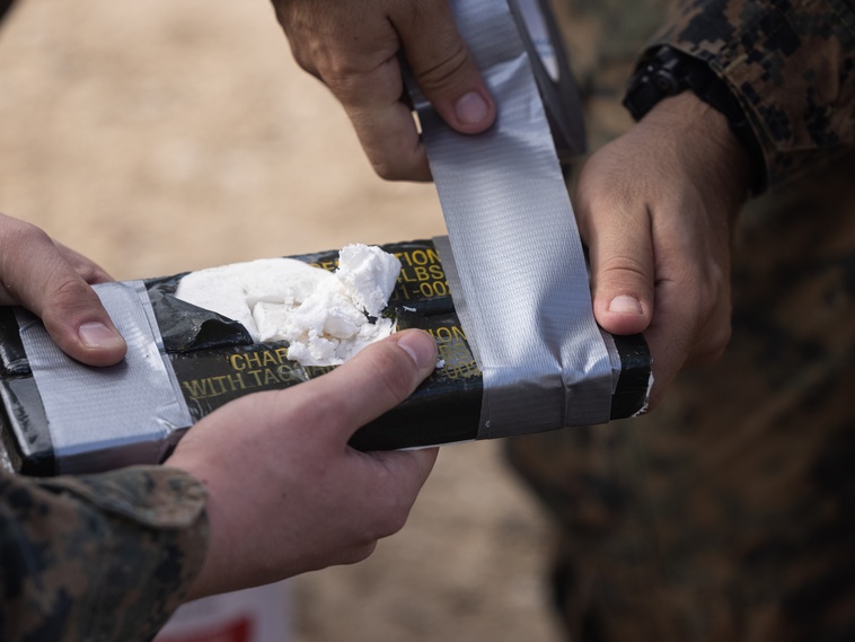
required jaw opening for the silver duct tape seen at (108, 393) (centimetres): 5
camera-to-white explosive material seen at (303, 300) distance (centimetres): 73
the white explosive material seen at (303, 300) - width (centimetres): 4
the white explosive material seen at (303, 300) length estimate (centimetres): 9
